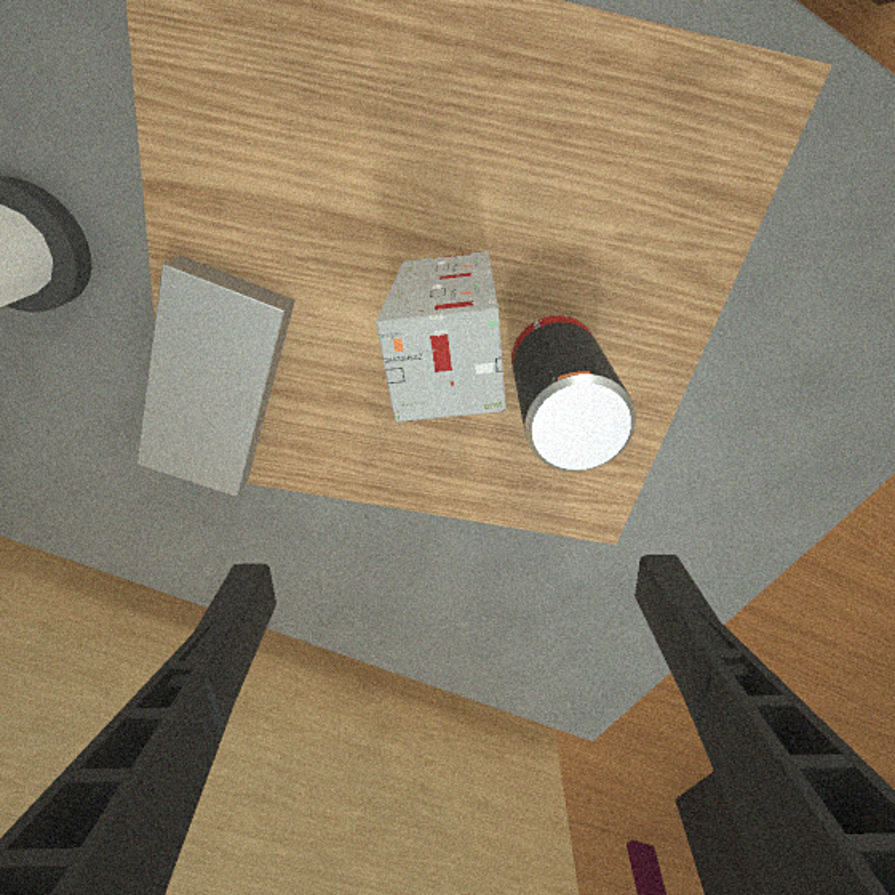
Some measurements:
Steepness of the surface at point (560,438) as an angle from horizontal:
0 degrees
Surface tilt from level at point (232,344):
0 degrees
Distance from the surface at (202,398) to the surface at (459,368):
9.5 inches
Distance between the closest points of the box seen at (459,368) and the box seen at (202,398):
3.4 inches
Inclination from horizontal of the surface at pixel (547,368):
90 degrees
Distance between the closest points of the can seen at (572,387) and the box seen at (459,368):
0.7 inches
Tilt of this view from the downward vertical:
31 degrees
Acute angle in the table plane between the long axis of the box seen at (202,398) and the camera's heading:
19 degrees
